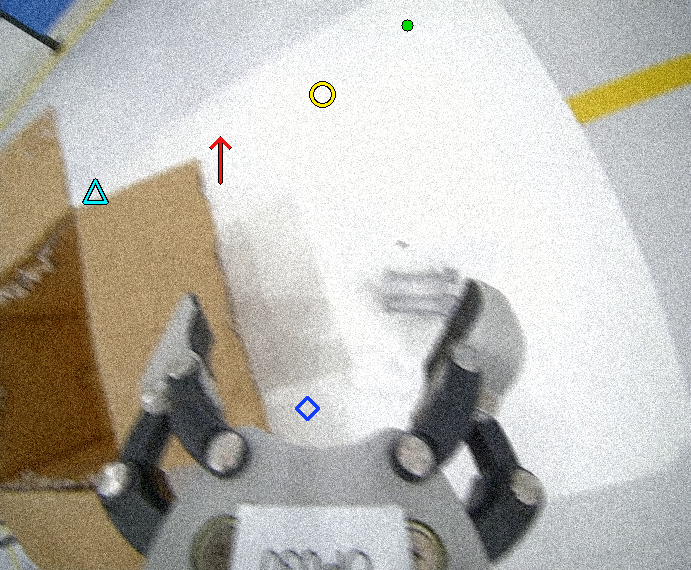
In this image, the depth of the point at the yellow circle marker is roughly 3.5 feet.
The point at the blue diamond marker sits 3.0 feet from the camera.
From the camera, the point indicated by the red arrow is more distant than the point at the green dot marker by 0.7 feet.
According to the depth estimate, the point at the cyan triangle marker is 5.0 feet from the camera.
